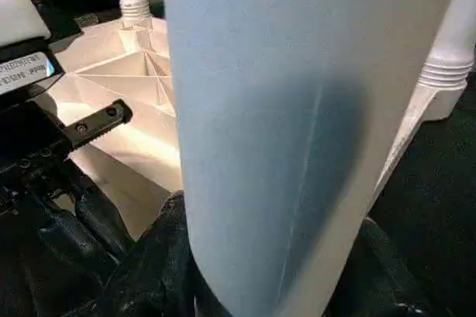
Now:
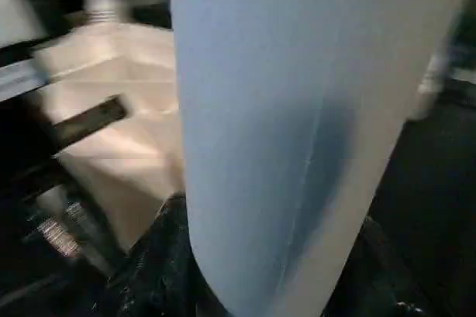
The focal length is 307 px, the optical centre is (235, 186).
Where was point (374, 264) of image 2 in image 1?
on the gripper
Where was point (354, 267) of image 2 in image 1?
on the gripper
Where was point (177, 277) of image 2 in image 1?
on the gripper
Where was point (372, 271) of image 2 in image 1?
on the gripper
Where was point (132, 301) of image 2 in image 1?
on the gripper
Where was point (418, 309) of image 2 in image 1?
on the gripper
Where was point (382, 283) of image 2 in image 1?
on the gripper
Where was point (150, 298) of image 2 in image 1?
on the gripper
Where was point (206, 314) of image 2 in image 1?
on the gripper
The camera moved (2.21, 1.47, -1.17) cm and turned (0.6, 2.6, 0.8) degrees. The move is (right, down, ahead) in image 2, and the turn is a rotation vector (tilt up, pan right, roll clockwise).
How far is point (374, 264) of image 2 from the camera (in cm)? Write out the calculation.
Match in image 1: it moves with the camera, so can't triangulate
Depth: about 6.7 cm
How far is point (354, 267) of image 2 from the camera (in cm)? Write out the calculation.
Match in image 1: it moves with the camera, so can't triangulate
Depth: about 7.2 cm
